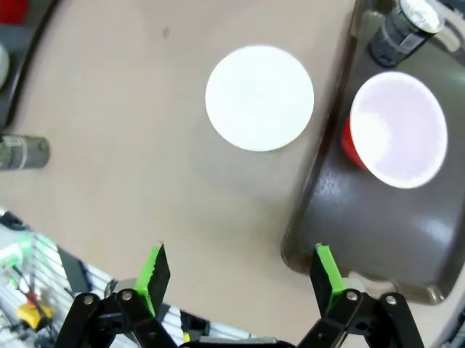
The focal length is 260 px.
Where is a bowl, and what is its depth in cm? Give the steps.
Location: (259, 98)
Edges: (205, 98), (314, 98)
Apparent size = 314 - 205 = 109 px
Real size ~ 11.3 cm
Distance = focal length * real size / apparent size = 260 * 11.3 / 109 = 27.0 cm
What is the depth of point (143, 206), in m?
0.333
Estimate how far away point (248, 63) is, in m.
0.261
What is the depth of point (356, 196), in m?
0.301
